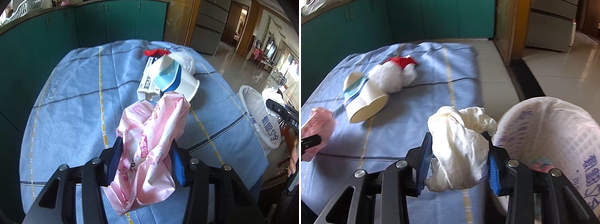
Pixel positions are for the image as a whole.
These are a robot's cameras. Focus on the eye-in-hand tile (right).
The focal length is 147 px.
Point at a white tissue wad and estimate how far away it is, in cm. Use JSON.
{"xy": [460, 139], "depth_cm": 9.6}
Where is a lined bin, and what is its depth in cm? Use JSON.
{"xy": [567, 135], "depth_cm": 29.1}
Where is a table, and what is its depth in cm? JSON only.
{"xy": [403, 111], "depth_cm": 25.7}
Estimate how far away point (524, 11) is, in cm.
103.9
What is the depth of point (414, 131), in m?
0.225
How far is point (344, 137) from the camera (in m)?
0.209
